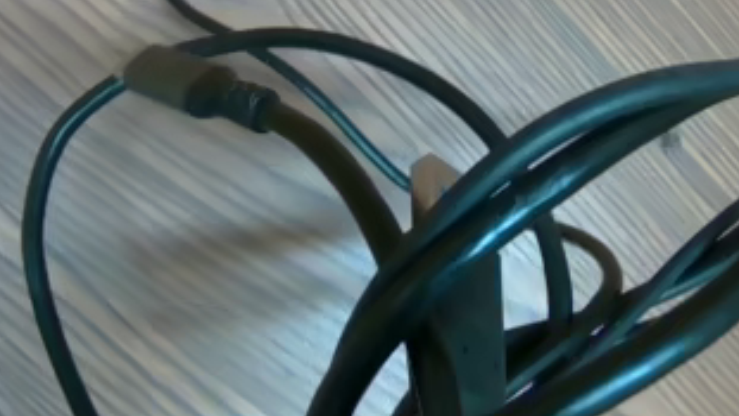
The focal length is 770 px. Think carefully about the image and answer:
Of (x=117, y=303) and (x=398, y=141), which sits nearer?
(x=117, y=303)

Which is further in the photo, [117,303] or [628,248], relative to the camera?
[628,248]

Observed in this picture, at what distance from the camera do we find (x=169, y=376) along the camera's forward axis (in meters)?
0.302

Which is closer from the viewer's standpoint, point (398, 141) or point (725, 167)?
point (398, 141)

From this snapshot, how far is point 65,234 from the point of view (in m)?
0.297

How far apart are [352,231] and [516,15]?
115 mm

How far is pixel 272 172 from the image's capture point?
0.311m

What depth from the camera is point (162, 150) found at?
0.304 metres

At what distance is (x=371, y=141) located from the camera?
0.318m

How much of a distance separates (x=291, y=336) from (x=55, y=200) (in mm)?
99

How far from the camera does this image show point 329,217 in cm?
31.4

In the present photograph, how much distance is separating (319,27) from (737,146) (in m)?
0.199

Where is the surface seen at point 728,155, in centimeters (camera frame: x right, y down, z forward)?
(16.8, -2.5, 34.8)

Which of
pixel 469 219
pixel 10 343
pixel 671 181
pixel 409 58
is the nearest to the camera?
pixel 469 219

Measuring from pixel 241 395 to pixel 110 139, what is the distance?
0.356ft

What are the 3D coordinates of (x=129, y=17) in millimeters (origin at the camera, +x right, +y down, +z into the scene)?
(-87, -69, 303)

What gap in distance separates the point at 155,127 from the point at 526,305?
0.165 metres

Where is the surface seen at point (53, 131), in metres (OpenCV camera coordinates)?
(-0.113, -0.027, 0.296)

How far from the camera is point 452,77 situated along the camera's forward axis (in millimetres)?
324

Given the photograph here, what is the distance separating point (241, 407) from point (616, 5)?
234 mm

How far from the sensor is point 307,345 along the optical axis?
31.1 cm

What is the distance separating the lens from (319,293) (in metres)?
0.312

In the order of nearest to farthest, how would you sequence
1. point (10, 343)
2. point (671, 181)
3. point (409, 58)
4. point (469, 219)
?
point (469, 219), point (10, 343), point (409, 58), point (671, 181)
